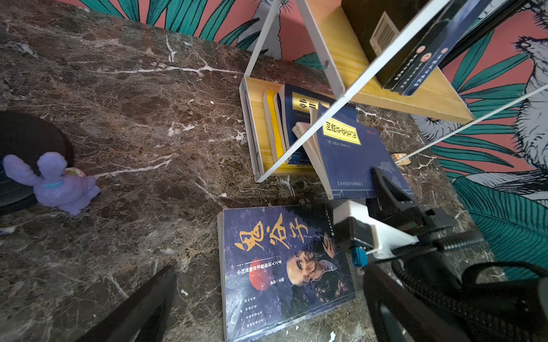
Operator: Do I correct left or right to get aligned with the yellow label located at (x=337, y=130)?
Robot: Right.
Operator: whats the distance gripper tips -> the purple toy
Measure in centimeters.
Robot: 21.8 cm.
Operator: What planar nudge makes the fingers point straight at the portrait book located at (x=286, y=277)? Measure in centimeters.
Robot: Right: 2.8 cm, then down: 16.8 cm.
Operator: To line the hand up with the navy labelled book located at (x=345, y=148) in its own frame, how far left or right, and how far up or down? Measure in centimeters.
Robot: Right: 12.0 cm, then down: 2.2 cm.
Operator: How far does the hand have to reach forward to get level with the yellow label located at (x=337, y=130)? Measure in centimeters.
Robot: 23.0 cm.
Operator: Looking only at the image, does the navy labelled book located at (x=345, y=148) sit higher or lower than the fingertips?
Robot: Higher.
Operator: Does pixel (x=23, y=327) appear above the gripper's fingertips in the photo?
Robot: No.
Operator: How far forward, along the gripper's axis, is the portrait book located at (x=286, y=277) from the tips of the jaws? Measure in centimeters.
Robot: 11.6 cm.
